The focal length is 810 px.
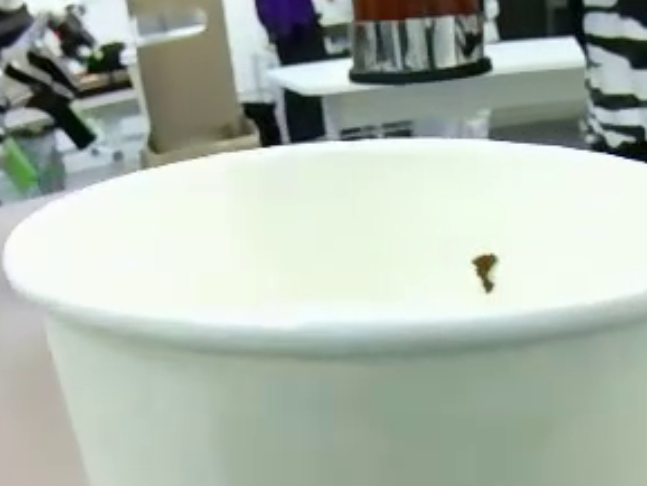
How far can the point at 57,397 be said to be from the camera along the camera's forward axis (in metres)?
0.445

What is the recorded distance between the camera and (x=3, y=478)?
1.209 feet

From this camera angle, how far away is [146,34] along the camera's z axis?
672 millimetres

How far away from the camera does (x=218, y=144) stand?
0.712 meters
